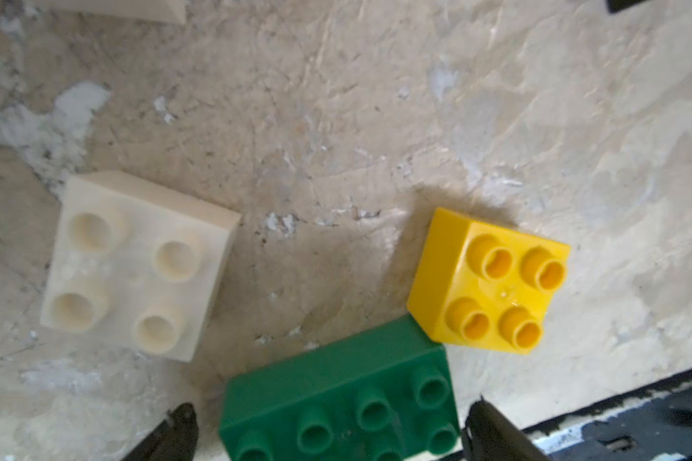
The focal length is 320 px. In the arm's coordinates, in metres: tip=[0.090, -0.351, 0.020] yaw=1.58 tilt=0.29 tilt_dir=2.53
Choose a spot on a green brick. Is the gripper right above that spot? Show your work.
Green brick: at (328, 417)
Spot straight below the gripper: (338, 422)
Offset right in the picture ≈ -0.004 m
Offset up in the picture ≈ 0.009 m
Picture right, in the arm's axes = (cos(yaw), sin(yaw)) = (cos(1.58), sin(1.58)) = (-0.009, 1.000)
Picture up, in the arm's axes = (-sin(yaw), cos(yaw)) = (-1.000, -0.009)
Move = offset right × picture right + offset up × picture up = -0.004 × (-0.009, 1.000) + 0.009 × (-1.000, -0.009) = (-0.009, -0.004) m
Goal = tip + move = (0.090, -0.351) + (-0.009, -0.004) = (0.081, -0.355) m
Distance to move = √((-0.009)² + (-0.004)²) = 0.010 m
Lined up (within 0.02 m)? 0.010 < 0.02, so yes
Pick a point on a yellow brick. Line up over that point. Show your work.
Yellow brick: at (489, 277)
Spot straight below the gripper: (338, 422)
Offset right in the picture ≈ 0.036 m
Offset up in the picture ≈ 0.045 m
Picture right, in the arm's axes = (cos(yaw), sin(yaw)) = (cos(1.58), sin(1.58)) = (-0.009, 1.000)
Picture up, in the arm's axes = (-sin(yaw), cos(yaw)) = (-1.000, -0.009)
Move = offset right × picture right + offset up × picture up = 0.036 × (-0.009, 1.000) + 0.045 × (-1.000, -0.009) = (-0.045, 0.036) m
Goal = tip + move = (0.090, -0.351) + (-0.045, 0.036) = (0.045, -0.315) m
Distance to move = √((-0.045)² + 0.036²) = 0.058 m
Lined up to begin with (within 0.02 m)? 0.058 ≥ 0.02, so no
